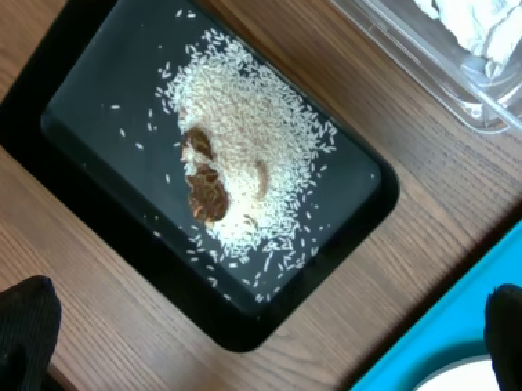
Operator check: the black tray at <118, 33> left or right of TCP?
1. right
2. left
2
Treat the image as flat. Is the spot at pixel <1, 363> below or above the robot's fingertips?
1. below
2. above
1
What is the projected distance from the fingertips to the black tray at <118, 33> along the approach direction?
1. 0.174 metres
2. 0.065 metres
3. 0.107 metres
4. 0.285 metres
4
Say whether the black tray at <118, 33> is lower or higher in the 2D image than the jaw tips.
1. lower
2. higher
2
